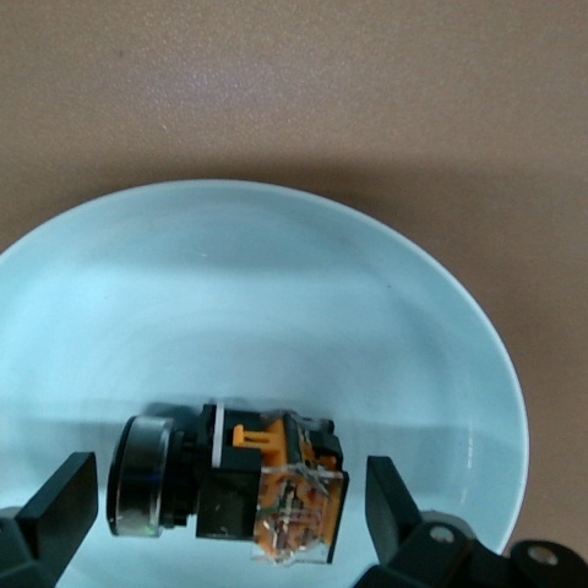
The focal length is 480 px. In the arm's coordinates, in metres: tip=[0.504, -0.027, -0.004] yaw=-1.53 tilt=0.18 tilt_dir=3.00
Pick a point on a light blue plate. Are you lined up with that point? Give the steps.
Light blue plate: at (229, 281)
Where the gripper would land: (236, 468)
Offset right in the picture ≈ 0.000 m
Offset up in the picture ≈ 0.067 m
Picture right, in the arm's axes = (cos(yaw), sin(yaw)) = (cos(-1.53), sin(-1.53)) = (0.041, -0.999)
Picture up, in the arm's axes = (-sin(yaw), cos(yaw)) = (0.999, 0.041)
Move = offset right × picture right + offset up × picture up = 0.000 × (0.041, -0.999) + 0.067 × (0.999, 0.041) = (0.067, 0.003) m
Target = tip + move = (0.504, -0.027) + (0.067, 0.003) = (0.571, -0.024) m
Distance to move = √(0.067² + 0.003²) = 0.067 m
Lined up (within 0.02 m)? 0.067 ≥ 0.02, so no
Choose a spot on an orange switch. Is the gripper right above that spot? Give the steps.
Orange switch: at (239, 484)
Where the gripper would land: (236, 468)
Offset right in the picture ≈ 0.004 m
Offset up in the picture ≈ 0.016 m, ignoring height (the point only appears below the landing spot because of the viewpoint)
Picture right, in the arm's axes = (cos(yaw), sin(yaw)) = (cos(-1.53), sin(-1.53)) = (0.041, -0.999)
Picture up, in the arm's axes = (-sin(yaw), cos(yaw)) = (0.999, 0.041)
Move = offset right × picture right + offset up × picture up = 0.004 × (0.041, -0.999) + 0.016 × (0.999, 0.041) = (0.016, -0.003) m
Target = tip + move = (0.504, -0.027) + (0.016, -0.003) = (0.520, -0.030) m
Distance to move = √(0.016² + (-0.003)²) = 0.016 m
Lined up (within 0.02 m)? 0.016 < 0.02, so yes
